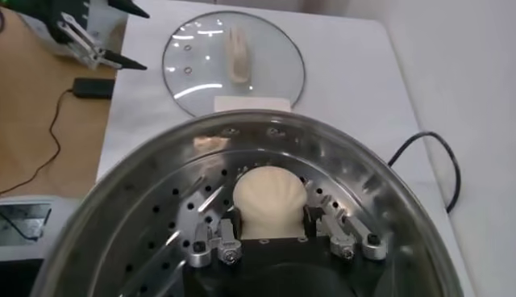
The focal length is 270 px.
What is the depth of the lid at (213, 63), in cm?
54.0
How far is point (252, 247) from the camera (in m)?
0.16
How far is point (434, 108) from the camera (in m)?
0.51
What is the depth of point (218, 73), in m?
0.50
